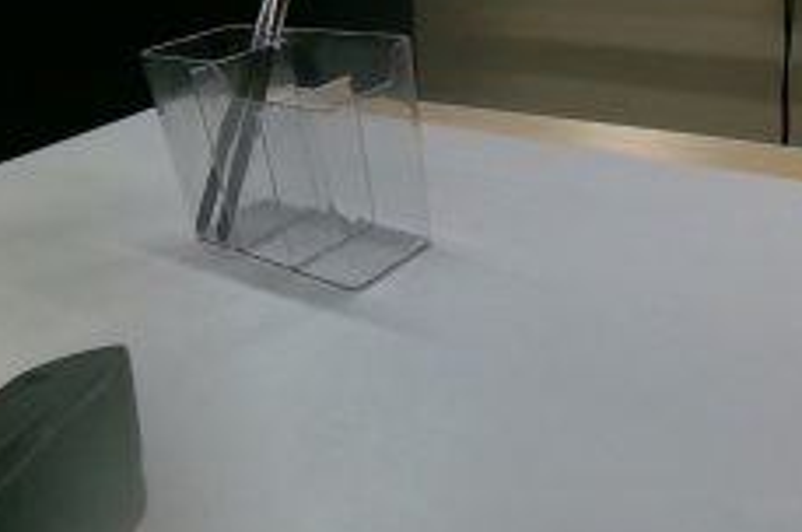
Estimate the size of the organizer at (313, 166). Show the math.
Physical span: about 11.3 cm
Edges: (275, 45), (299, 271)
Span in the image = sqrt((299 - 275)^2 + (271 - 45)^2) = 227 px
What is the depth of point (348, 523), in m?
0.23
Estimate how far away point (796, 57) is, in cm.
134.7
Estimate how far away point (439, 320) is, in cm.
32.1
